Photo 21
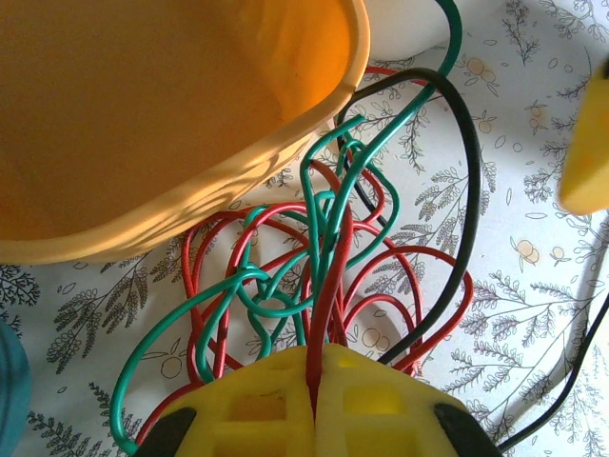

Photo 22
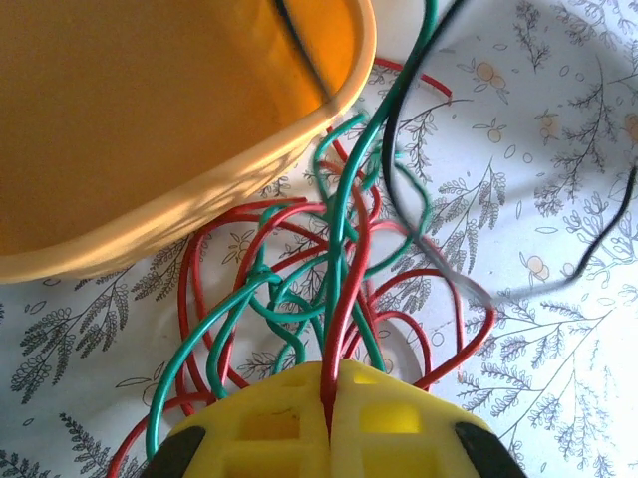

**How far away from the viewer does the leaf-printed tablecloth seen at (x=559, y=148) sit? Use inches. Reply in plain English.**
Roughly 8.7 in from the viewpoint.

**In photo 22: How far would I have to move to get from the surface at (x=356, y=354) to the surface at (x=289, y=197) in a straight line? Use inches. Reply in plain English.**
~2.9 in

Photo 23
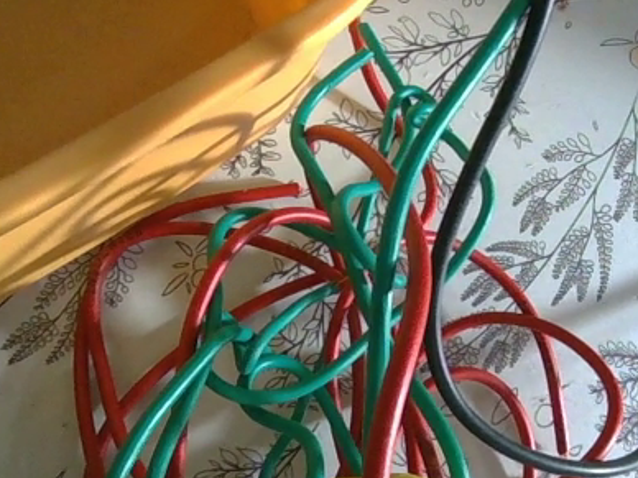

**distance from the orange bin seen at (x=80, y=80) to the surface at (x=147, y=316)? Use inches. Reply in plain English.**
I get 2.4 in.

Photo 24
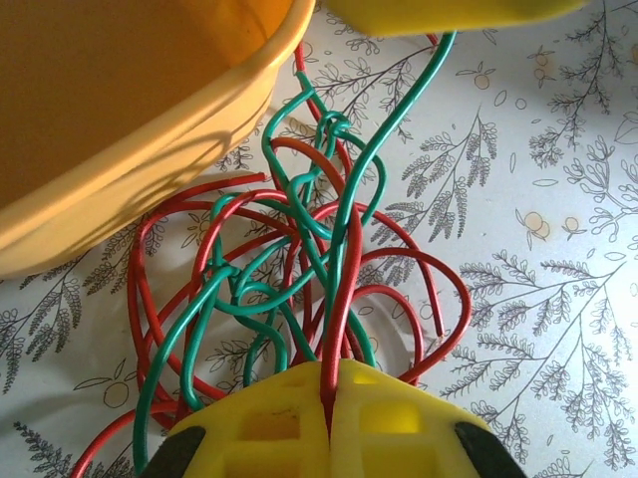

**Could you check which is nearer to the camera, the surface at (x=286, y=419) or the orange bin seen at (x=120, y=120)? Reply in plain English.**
The surface at (x=286, y=419).

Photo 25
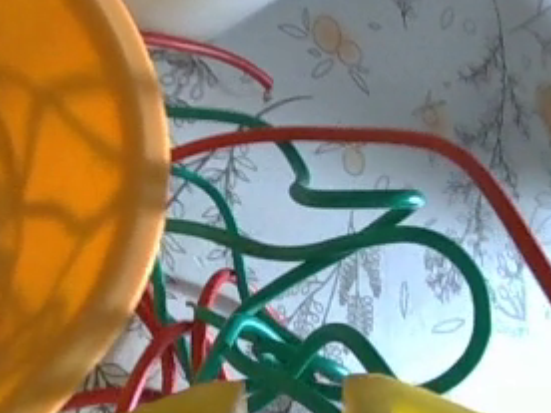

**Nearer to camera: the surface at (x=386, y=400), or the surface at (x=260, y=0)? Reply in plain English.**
It looks like the surface at (x=386, y=400) is nearer.

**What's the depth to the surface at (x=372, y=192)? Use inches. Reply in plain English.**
Maybe 9.1 in.

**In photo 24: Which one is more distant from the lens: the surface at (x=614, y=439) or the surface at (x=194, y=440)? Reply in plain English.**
Looks like the surface at (x=614, y=439).

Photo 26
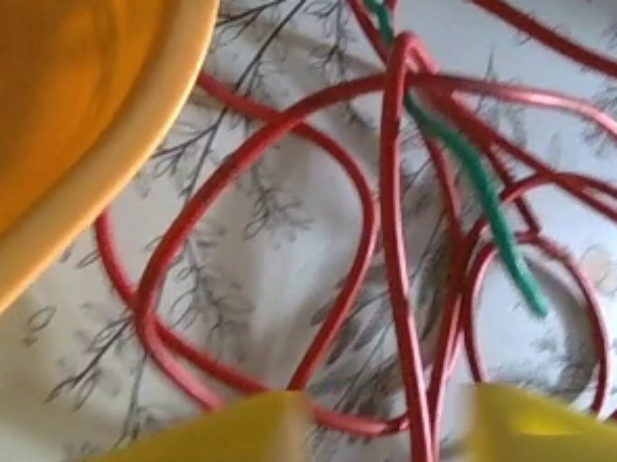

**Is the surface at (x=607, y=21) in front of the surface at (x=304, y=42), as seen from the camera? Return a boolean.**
False

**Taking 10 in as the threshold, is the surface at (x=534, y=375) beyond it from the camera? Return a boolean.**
False

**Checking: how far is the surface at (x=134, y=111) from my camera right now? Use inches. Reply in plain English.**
It's 3.9 in away.

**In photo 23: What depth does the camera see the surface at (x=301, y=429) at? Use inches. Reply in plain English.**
Around 5.7 in.

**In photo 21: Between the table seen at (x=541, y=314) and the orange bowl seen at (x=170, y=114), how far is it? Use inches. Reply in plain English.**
roughly 8.3 in

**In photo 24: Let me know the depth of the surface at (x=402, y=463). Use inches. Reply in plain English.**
About 2.3 in from the camera.

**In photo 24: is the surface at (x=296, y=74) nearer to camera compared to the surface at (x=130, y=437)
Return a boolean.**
False

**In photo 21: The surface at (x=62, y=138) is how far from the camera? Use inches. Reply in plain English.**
Depth: 6.5 in.

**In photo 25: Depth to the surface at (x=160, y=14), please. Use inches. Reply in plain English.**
It's roughly 6.9 in from the lens.

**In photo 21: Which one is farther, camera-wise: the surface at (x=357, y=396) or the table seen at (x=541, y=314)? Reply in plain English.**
The table seen at (x=541, y=314) is more distant.

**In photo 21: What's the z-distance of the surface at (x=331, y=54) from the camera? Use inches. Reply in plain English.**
About 6.1 in.

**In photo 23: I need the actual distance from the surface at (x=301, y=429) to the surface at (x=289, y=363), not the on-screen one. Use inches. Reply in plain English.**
Looks like 0.6 in.

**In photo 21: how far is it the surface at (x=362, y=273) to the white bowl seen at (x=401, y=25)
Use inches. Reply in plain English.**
4.7 in or so.

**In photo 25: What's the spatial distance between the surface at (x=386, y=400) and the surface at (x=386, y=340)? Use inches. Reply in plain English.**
5.7 in or so.

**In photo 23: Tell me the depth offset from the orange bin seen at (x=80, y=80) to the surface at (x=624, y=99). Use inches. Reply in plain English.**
Something like 1.1 in.

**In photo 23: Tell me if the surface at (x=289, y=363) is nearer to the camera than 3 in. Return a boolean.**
False

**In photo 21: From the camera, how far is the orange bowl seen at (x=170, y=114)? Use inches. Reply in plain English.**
I'd estimate 7.1 in.

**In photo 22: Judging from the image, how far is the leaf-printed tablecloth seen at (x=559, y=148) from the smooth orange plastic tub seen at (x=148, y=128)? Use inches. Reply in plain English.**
Somewhere around 8.6 in.

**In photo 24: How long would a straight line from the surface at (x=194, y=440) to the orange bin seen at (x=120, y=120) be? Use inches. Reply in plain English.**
About 5.3 in apart.

